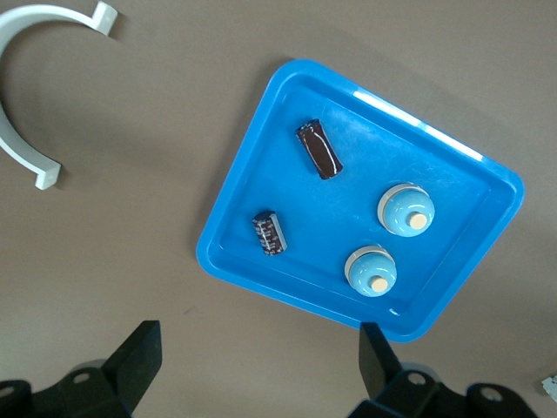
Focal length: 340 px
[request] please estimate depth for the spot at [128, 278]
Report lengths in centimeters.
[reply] About 42.8 centimeters
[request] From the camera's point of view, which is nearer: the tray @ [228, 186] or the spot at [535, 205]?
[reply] The tray @ [228, 186]
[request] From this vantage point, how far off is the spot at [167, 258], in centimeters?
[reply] About 42.2 centimeters
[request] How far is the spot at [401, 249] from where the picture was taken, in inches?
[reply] About 17.4 inches
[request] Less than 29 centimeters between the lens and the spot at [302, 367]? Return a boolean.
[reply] False
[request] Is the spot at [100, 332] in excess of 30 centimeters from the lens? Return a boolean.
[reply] True
